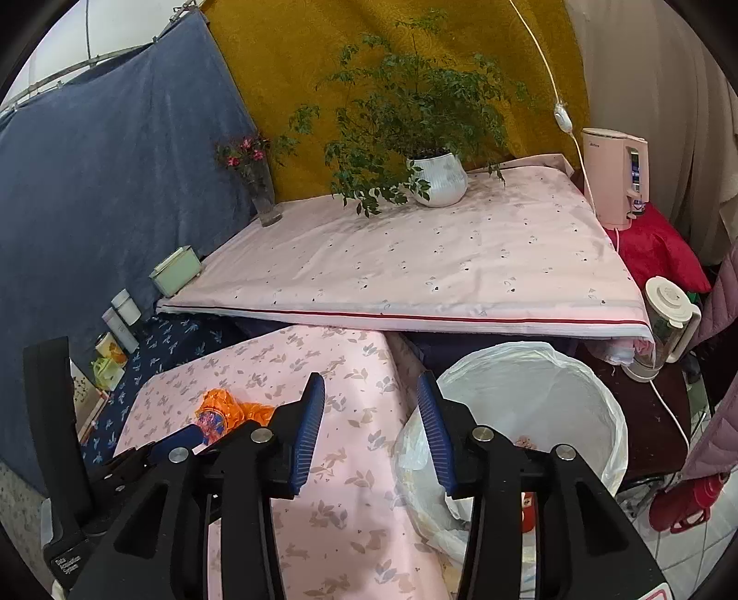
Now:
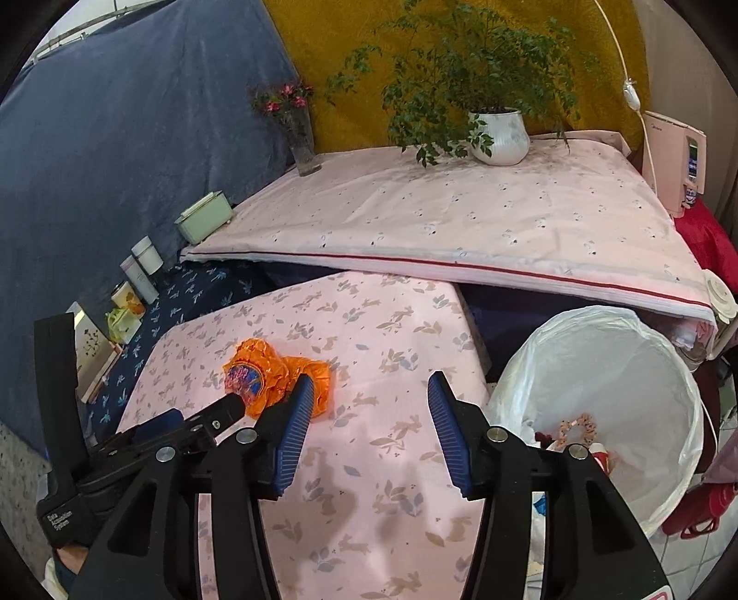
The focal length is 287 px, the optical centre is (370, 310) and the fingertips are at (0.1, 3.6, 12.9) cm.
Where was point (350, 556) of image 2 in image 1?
[295, 561]
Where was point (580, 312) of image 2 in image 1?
[490, 350]
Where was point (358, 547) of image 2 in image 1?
[300, 553]
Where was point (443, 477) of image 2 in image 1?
[363, 497]
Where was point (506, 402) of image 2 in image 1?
[412, 436]
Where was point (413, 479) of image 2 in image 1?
[339, 499]
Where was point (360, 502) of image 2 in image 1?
[300, 517]
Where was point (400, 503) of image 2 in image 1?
[330, 518]
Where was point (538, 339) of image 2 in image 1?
[446, 379]
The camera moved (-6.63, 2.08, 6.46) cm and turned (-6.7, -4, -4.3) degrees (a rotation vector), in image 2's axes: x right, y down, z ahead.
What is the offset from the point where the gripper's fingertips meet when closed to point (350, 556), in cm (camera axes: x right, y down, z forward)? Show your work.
Same point in image 1: (295, 561)
Lens distortion: too large to triangulate
Depth by eye ≈ 17.9 cm
Right of the camera ≈ -1.7 cm
Down from the camera ≈ 21.3 cm
Offset = (right, down, depth) - fingertips = (-1.7, 21.3, 17.9) - (0.1, 3.6, 12.9) = (-1.8, 17.7, 5.0) cm
Between the fingers? no
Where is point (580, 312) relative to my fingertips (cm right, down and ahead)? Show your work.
Same point in image 1: (490, 350)
Lens distortion: too large to triangulate
Depth by eye ≈ 25.3 cm
Right of the camera ≈ 23.1 cm
Down from the camera ≈ 0.2 cm
Offset = (right, down, depth) - fingertips = (23.1, 0.2, 25.3) - (0.1, 3.6, 12.9) = (23.0, -3.4, 12.4) cm
Between the fingers? no
